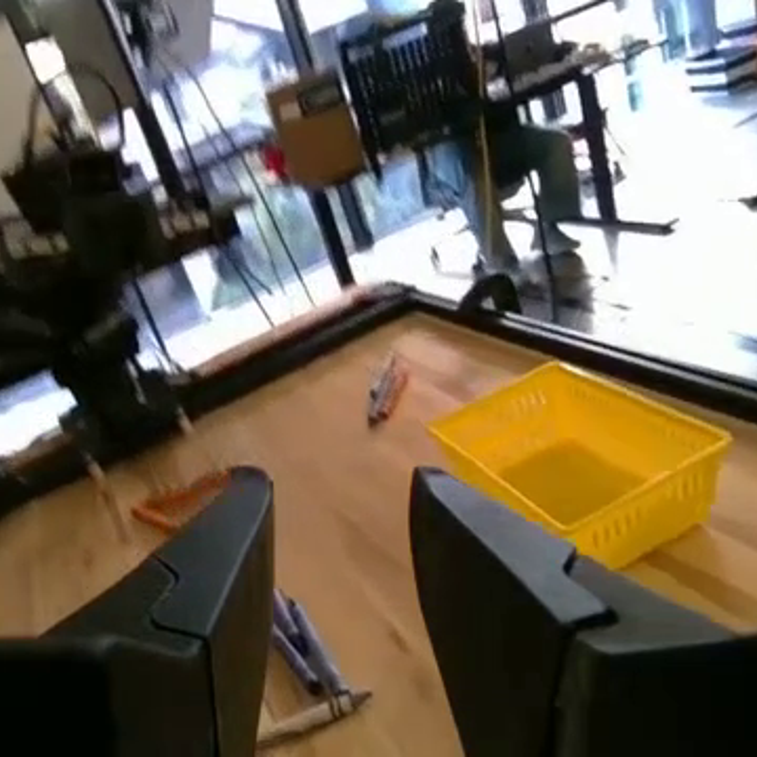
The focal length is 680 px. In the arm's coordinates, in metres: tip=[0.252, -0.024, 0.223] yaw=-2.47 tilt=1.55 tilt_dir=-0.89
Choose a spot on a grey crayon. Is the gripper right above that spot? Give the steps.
Grey crayon: at (318, 652)
Where the gripper would land: below the picture
Error right in the picture ≈ -0.076 m
Error up in the picture ≈ 0.216 m
Picture right, in the arm's axes = (cos(yaw), sin(yaw)) = (cos(-2.47), sin(-2.47)) = (-0.783, -0.622)
Picture up, in the arm's axes = (-sin(yaw), cos(yaw)) = (0.622, -0.783)
Move = error right * picture right + error up * picture up = -0.076 * (-0.783, -0.622) + 0.216 * (0.622, -0.783) = (0.194, -0.122) m
New position = tip + move = (0.252, -0.024) + (0.194, -0.122) = (0.446, -0.146) m
Length of the move = sqrt(0.194^2 + (-0.122)^2) = 0.229 m
Lined up (within 0.02 m)? 0.229 >= 0.02, so no
